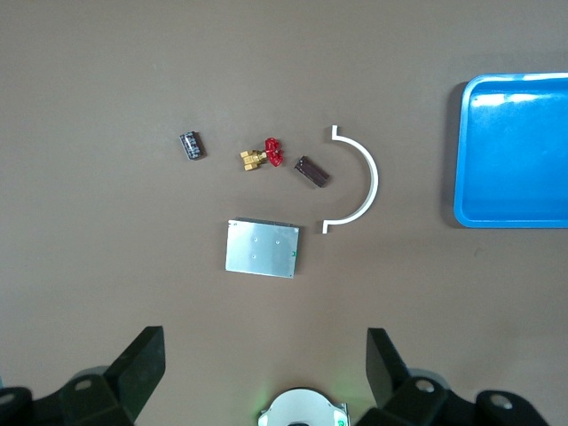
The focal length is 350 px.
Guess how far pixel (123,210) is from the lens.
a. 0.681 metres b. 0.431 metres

a

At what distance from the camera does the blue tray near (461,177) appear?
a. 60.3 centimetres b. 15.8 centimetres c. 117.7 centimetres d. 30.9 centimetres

a

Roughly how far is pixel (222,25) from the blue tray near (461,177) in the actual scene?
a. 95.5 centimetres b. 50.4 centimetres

b

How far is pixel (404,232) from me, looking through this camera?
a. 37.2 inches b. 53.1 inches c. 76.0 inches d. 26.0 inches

d

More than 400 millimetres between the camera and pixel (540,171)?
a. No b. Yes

b

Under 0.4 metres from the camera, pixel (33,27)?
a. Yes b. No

b

